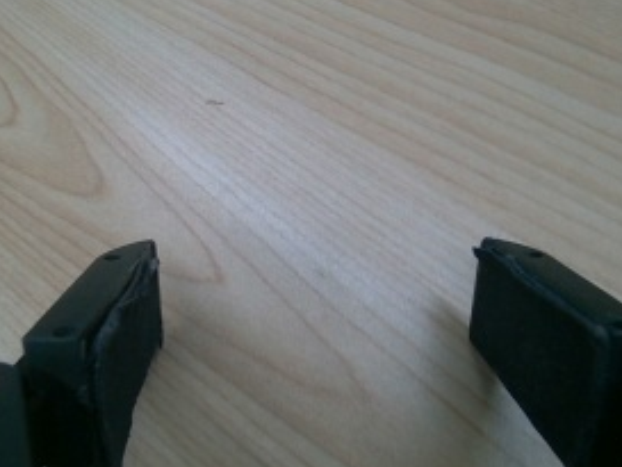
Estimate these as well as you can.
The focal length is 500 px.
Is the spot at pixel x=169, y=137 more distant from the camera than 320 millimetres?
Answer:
no
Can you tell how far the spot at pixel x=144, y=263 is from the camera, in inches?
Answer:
3.2 inches
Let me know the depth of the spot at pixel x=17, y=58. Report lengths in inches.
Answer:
5.7 inches
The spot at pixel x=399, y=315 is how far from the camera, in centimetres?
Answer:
11.2 centimetres
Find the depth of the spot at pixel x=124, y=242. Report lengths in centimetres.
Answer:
11.7 centimetres
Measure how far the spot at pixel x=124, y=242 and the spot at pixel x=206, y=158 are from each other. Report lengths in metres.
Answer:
0.031 metres
